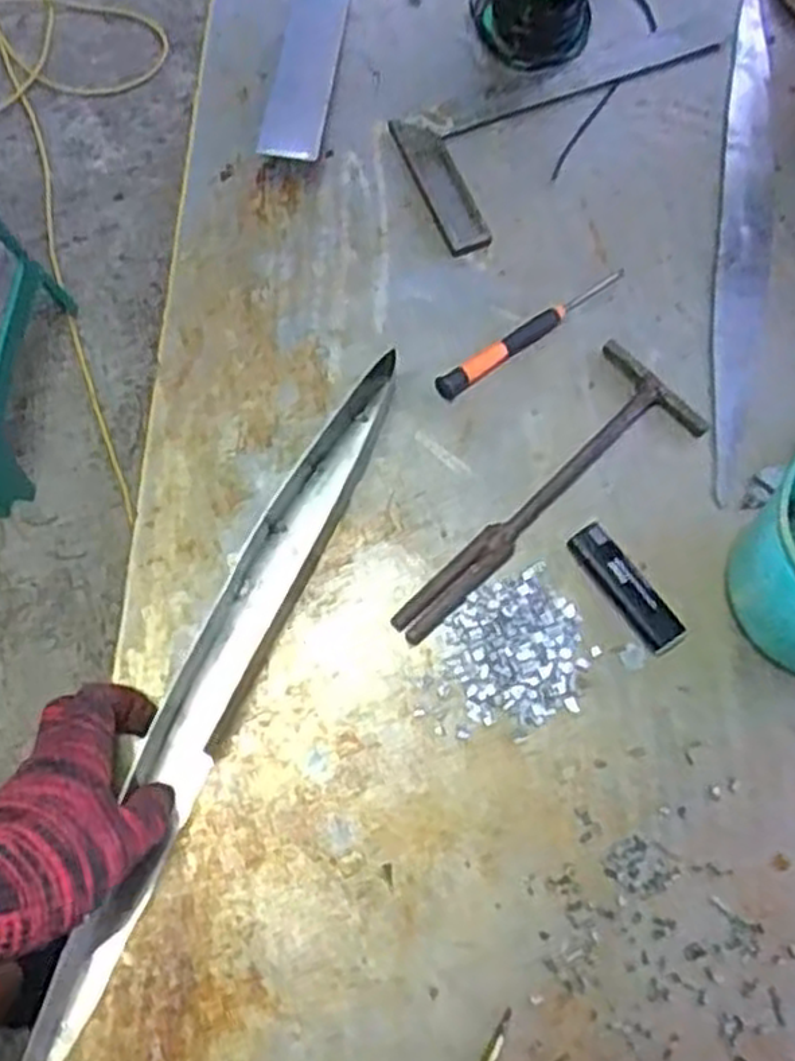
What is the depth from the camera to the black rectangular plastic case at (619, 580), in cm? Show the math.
Edge pixels: (579, 531), (672, 645)
Real span across the view ~ 8.4 cm
Span in the image = sqrt((672 - 579)**2 + (645 - 531)**2) = 147 px
Focal length ~ 960 px
Distance = focal length * real span / span in the image = 960 * 8.4 / 147 = 54.9 cm
